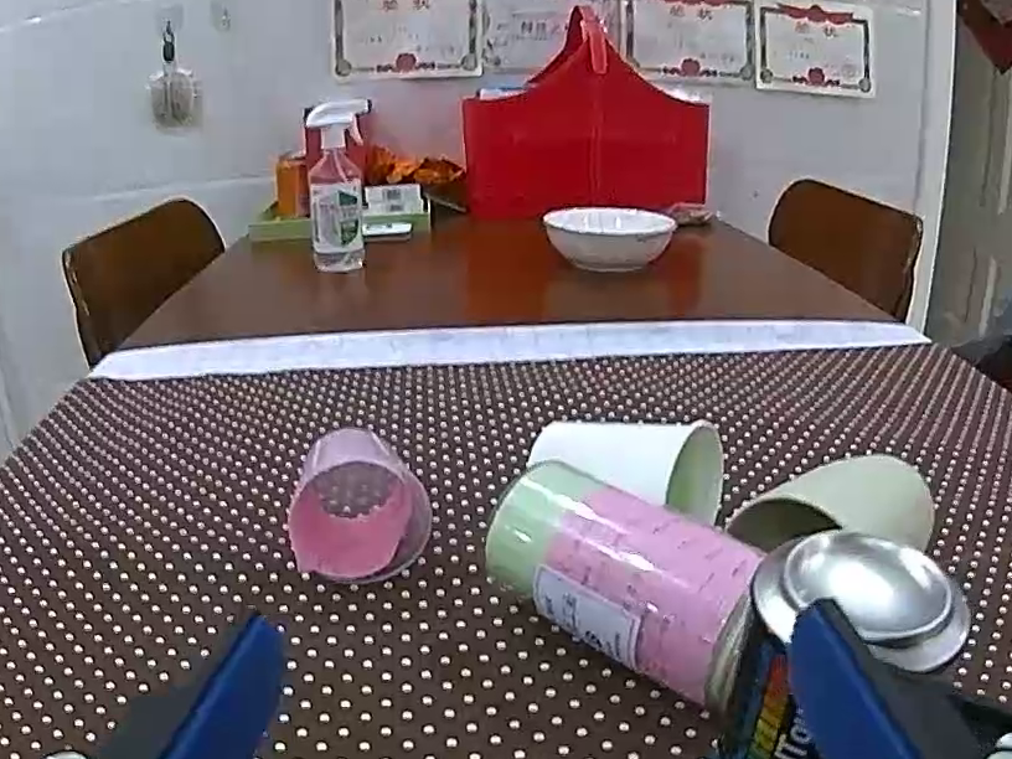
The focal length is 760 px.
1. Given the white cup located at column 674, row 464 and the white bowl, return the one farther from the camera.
the white bowl
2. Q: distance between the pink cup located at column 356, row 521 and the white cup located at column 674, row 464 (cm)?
16.3 cm
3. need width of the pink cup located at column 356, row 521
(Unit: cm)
6.9 cm
